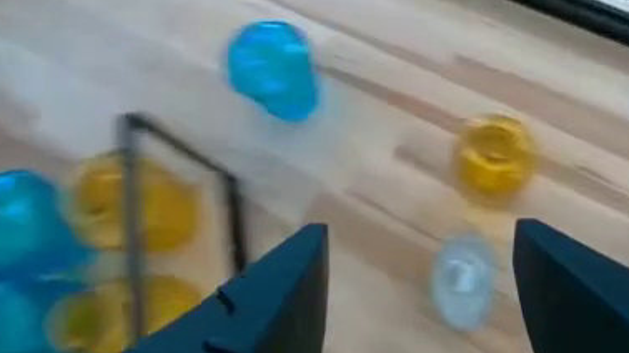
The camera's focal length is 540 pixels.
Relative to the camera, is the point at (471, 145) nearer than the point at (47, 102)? yes
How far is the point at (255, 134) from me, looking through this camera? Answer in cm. 51.5
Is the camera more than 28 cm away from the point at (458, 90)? yes
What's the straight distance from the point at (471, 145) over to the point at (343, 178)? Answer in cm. 14.0
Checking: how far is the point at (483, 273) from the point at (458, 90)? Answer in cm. 18.3
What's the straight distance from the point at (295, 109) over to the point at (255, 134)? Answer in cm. 5.6
